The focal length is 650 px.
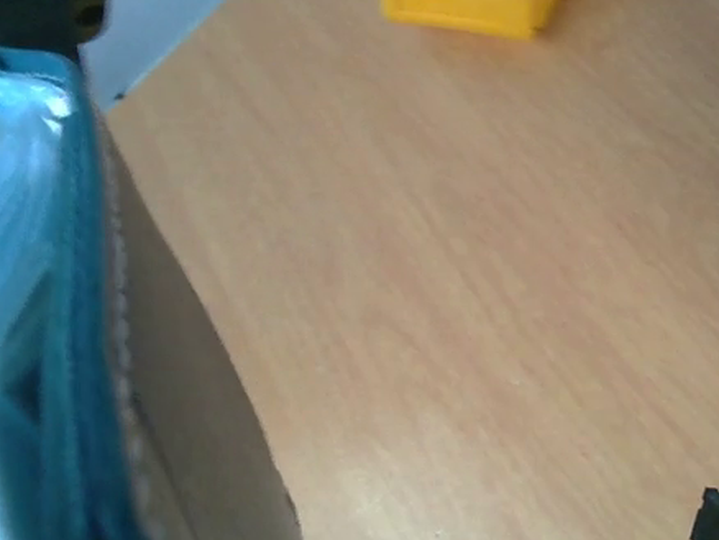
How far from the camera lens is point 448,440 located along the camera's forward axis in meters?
0.377

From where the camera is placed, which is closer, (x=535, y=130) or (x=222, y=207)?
(x=535, y=130)

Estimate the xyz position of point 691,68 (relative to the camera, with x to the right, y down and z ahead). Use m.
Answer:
(0.200, -0.122, 0.376)

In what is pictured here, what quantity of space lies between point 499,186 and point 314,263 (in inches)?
5.62

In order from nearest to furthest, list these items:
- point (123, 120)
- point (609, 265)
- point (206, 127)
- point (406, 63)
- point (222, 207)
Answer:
point (609, 265) < point (406, 63) < point (222, 207) < point (206, 127) < point (123, 120)

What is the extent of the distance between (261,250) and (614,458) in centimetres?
29.2

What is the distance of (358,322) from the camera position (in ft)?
1.425

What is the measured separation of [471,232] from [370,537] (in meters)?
0.199

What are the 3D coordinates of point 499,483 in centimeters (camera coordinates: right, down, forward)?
(7.9, 12.0, 35.4)

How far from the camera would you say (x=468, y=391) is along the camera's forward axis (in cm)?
38.1

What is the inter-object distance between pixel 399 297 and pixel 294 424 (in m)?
0.110

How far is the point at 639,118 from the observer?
383mm

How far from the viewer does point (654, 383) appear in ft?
1.085

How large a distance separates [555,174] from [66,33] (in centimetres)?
33.0

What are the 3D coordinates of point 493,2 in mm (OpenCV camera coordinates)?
(85, -170, 411)

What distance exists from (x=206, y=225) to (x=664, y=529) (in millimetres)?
395

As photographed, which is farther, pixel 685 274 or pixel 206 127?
pixel 206 127

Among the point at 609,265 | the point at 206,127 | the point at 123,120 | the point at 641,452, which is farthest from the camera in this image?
the point at 123,120

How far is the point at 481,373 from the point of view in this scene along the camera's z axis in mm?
381

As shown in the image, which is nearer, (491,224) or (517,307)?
(517,307)

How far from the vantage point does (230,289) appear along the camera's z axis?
0.500 meters

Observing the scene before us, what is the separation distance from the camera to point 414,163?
45.3 centimetres

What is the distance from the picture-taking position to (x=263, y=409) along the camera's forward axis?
450 millimetres
